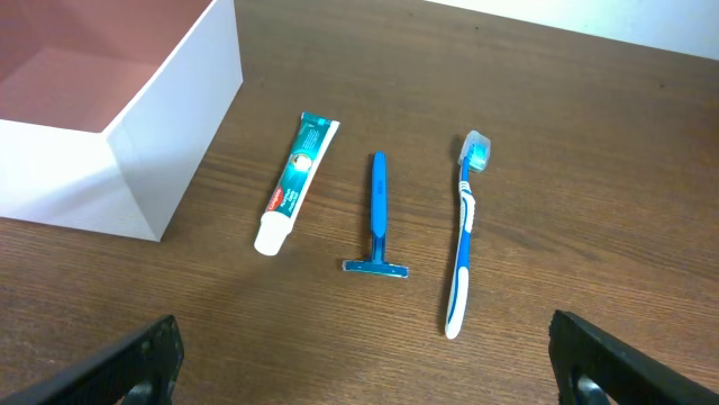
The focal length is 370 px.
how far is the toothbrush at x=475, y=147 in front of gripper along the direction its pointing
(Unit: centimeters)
roughly 24.0 cm

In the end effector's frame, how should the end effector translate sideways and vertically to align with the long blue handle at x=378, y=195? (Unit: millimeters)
15 mm to the right, 37 mm down

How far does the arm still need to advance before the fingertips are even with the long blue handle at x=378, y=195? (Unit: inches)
roughly 6.9 in

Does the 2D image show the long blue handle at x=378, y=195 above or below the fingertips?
above

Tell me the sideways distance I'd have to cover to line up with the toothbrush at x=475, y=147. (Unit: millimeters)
104 mm to the right

